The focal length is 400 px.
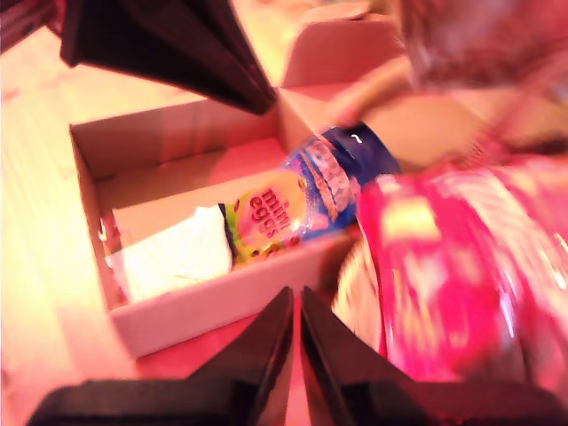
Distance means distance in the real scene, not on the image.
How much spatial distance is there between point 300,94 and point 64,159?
247 millimetres

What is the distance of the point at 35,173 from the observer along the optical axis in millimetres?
392

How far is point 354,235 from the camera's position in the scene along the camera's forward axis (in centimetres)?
28.7

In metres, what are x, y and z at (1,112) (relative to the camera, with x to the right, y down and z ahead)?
(-0.319, -0.114, 0.444)

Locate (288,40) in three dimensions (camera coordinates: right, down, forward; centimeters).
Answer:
(-0.2, -25.6, 59.0)

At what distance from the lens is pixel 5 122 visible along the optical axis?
0.434 m

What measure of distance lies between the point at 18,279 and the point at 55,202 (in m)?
0.080

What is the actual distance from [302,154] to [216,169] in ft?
0.388

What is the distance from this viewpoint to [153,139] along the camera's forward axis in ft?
1.277

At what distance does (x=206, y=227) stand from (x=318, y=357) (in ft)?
0.930

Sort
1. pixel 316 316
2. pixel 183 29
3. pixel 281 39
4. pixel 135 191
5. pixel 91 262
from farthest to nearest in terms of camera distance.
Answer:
pixel 281 39
pixel 135 191
pixel 91 262
pixel 183 29
pixel 316 316

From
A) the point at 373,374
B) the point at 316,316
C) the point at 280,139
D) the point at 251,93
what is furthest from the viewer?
the point at 280,139

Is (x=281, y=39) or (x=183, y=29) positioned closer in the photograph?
(x=183, y=29)

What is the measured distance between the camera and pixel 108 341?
295 mm

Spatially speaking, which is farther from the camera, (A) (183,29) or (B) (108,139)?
(B) (108,139)

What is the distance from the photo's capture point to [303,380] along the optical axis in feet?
0.944

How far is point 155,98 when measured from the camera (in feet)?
1.570

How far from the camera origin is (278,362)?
9.2 centimetres

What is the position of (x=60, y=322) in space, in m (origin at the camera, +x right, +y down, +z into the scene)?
(-0.171, 0.080, 0.301)

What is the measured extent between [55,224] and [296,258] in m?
0.229

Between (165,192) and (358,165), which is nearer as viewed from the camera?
(358,165)

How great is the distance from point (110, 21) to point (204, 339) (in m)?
0.224

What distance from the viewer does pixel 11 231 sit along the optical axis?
34.8 centimetres
